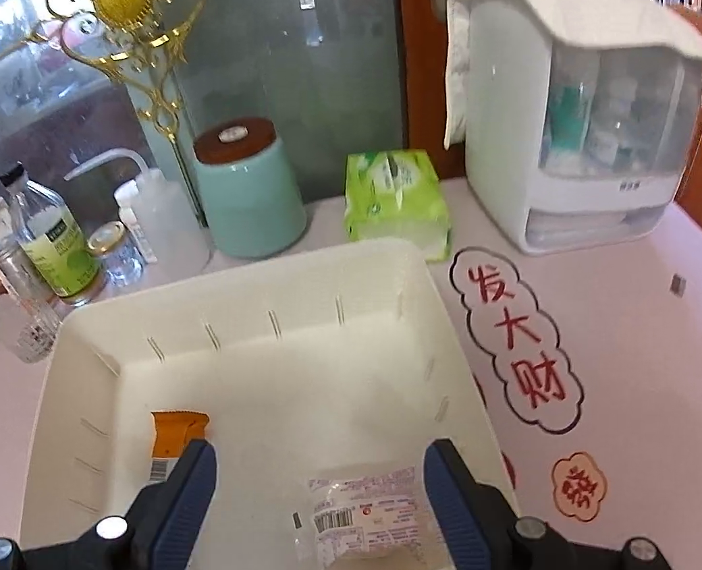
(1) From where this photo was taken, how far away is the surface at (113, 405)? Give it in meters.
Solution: 0.330 m
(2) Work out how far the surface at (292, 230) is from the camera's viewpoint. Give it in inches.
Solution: 17.8 in
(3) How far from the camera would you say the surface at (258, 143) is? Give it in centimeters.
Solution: 38.3 cm
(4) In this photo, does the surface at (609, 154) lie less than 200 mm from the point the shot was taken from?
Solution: no
